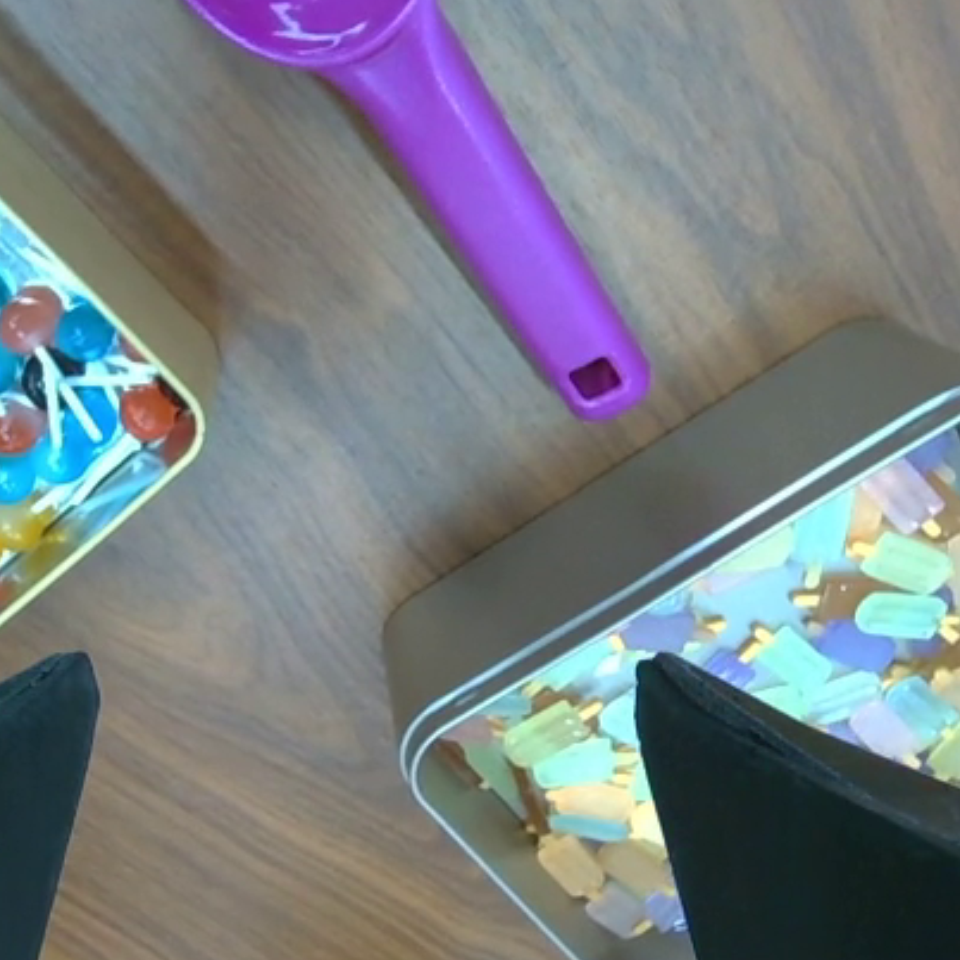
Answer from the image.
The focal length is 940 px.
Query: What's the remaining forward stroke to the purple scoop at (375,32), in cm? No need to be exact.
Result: Moving straight along its axis, the tool tip reaches the level of the purple scoop at (375,32) after 11 centimetres.
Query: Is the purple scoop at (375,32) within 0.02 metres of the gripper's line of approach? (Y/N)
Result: N.
